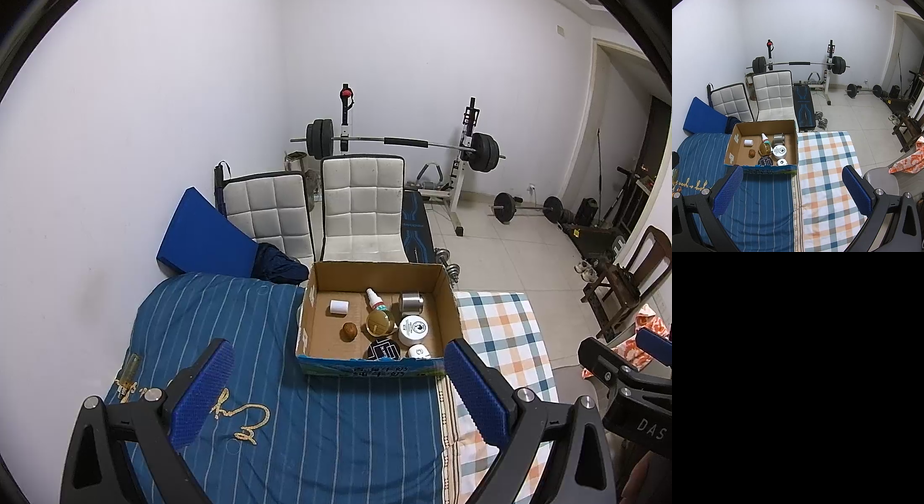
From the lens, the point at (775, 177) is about 51 cm away.
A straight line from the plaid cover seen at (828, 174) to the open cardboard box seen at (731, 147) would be 49 cm long.
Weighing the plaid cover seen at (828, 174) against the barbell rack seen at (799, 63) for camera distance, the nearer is the plaid cover.
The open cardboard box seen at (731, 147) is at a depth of 51 cm.
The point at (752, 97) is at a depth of 208 cm.
